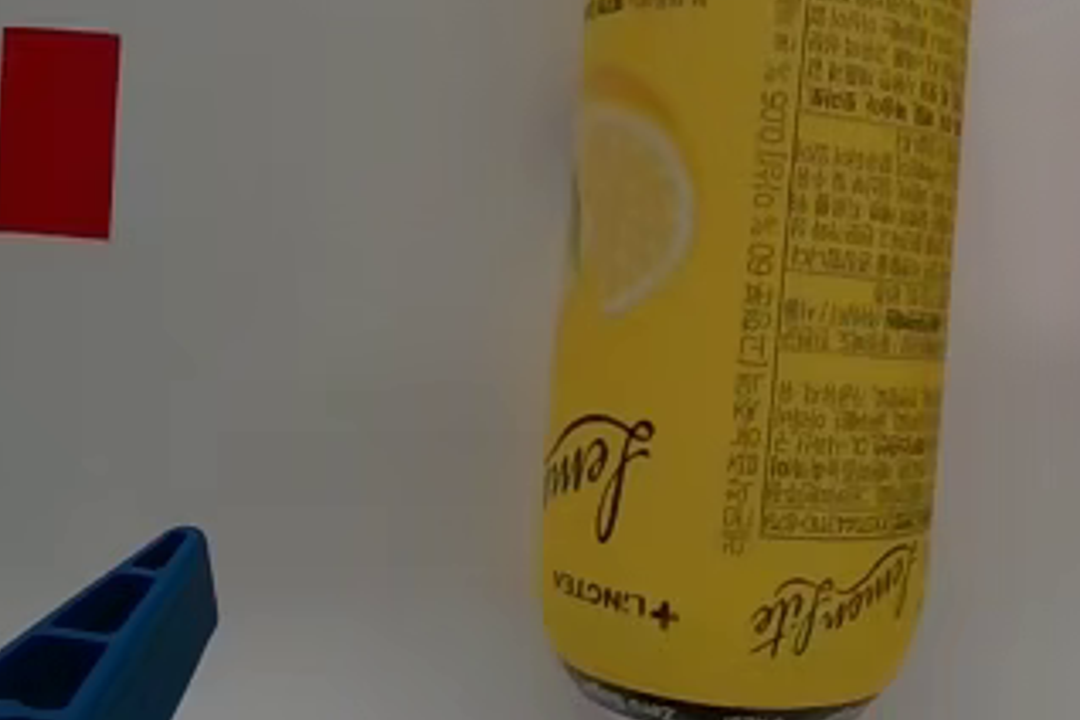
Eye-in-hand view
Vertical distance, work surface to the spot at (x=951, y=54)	0.06 m.
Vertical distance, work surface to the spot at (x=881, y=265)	0.06 m.
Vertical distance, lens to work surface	0.25 m.
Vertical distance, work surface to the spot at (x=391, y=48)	0.00 m.
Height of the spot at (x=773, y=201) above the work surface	0.06 m.
